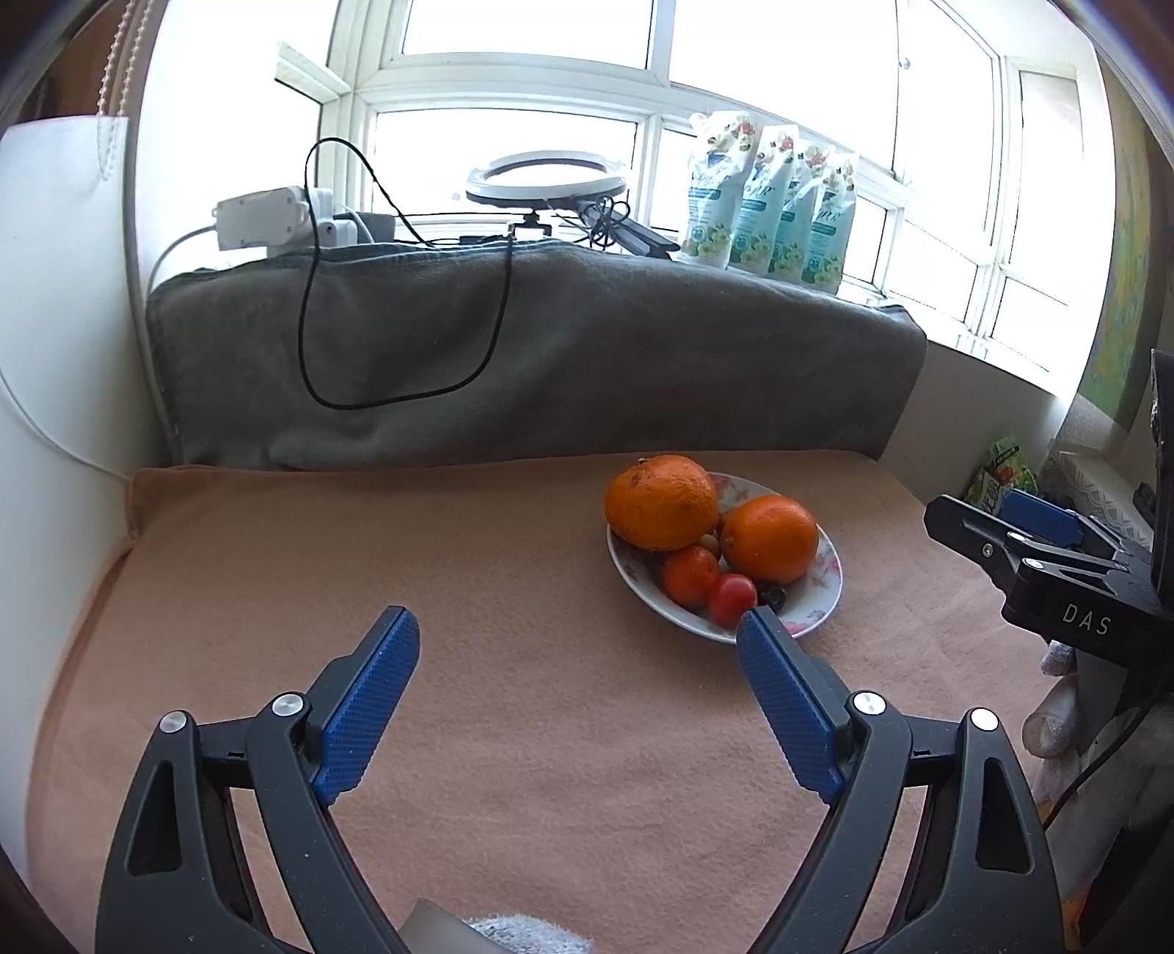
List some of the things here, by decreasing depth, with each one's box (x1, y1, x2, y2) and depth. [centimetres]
- white ring light: [466, 150, 627, 207], 52.0 cm
- green detergent pouch: [767, 143, 830, 283], 49.5 cm
- green detergent pouch: [801, 154, 858, 294], 48.8 cm
- green detergent pouch: [729, 125, 798, 276], 45.5 cm
- green detergent pouch: [677, 112, 762, 269], 42.9 cm
- gray cloth: [147, 241, 926, 470], 34.1 cm
- orange fruit: [721, 495, 819, 586], 27.7 cm
- white floral plate: [607, 473, 843, 644], 27.6 cm
- orange fruit: [662, 545, 721, 610], 27.4 cm
- orange fruit: [605, 455, 718, 552], 26.4 cm
- white power adapter: [214, 186, 357, 257], 25.2 cm
- red tomato: [707, 574, 758, 630], 25.1 cm

